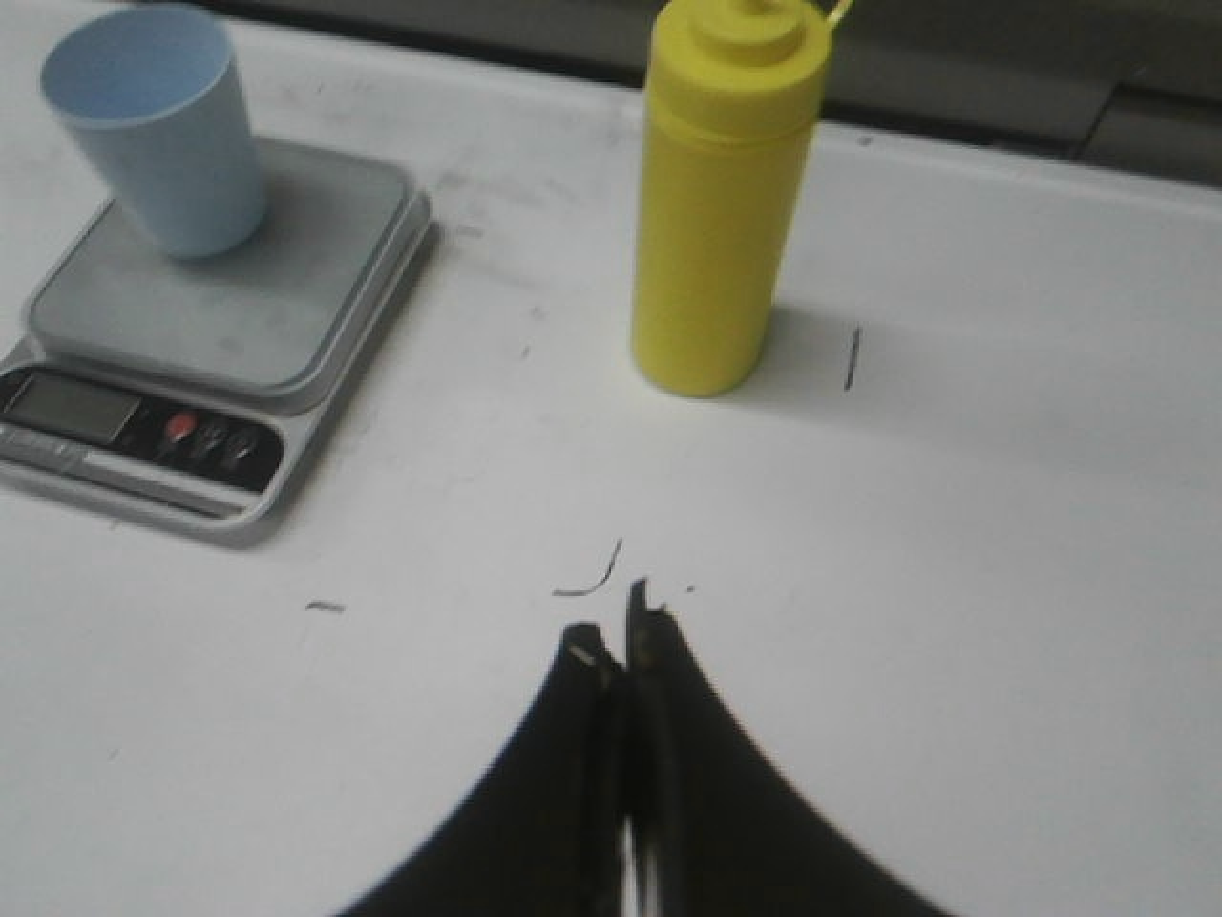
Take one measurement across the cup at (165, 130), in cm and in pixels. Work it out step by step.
Actual span ≈ 6.9 cm
Edge pixels: (102, 177), (239, 77)
Apparent span = √((239 − 102)² + (177 − 77)²) = 170 px
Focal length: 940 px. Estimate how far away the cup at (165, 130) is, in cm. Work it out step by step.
Distance = focal length × actual span ÷ apparent span = 940 × 6.9 ÷ 170 = 38.2 cm
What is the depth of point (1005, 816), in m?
0.338
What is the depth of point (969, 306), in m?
0.477
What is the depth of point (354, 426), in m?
0.428
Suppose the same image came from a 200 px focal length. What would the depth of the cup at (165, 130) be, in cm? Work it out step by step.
Distance = focal length × actual span ÷ apparent span = 200 × 6.9 ÷ 170 = 8.1 cm
